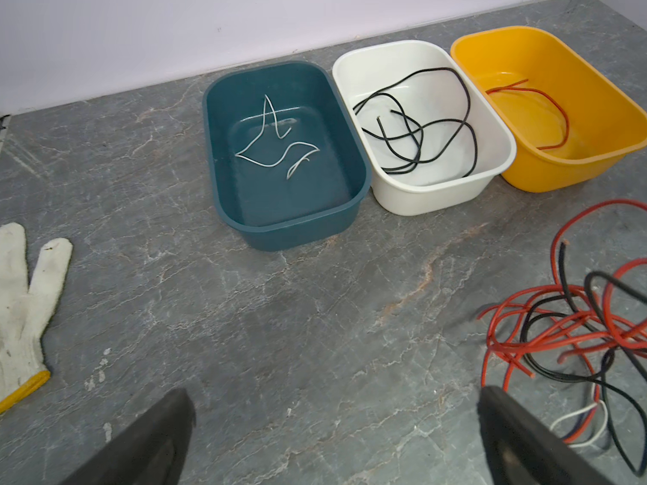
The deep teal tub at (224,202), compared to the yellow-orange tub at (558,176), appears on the left side in the image.
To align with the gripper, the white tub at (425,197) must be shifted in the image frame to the left.
